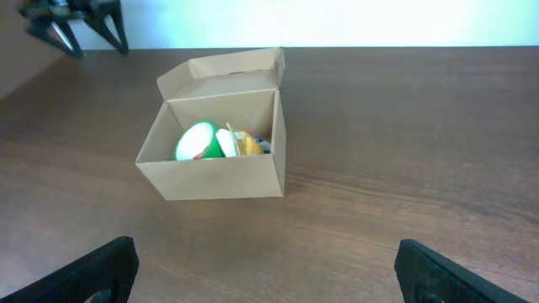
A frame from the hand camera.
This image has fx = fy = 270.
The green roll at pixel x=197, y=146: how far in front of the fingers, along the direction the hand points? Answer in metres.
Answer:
0.306m
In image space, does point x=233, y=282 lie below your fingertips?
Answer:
yes
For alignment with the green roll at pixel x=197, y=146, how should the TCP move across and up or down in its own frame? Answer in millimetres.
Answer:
107mm left, then 96mm down
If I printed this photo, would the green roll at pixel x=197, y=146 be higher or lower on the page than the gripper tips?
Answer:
higher
